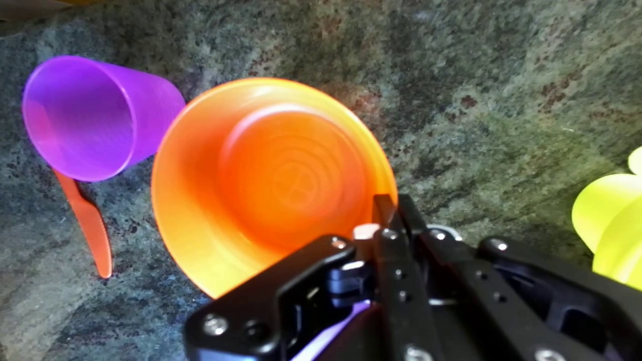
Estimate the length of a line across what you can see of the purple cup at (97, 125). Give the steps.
Actual size: about 7.7 cm
Opposite edges: (84, 181), (112, 64)
Size in pixels = sqrt((112 - 84)^2 + (181 - 64)^2) = 120 px
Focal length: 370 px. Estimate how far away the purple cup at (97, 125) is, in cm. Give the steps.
Distance = focal length * actual size / size in pixels = 370 * 7.7 / 120 = 23.7 cm
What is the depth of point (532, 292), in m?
0.111
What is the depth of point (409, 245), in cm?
13.5
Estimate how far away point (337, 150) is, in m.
0.197
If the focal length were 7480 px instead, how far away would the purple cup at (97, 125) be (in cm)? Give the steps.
Distance = focal length * actual size / size in pixels = 7480 * 7.7 / 120 = 480.0 cm
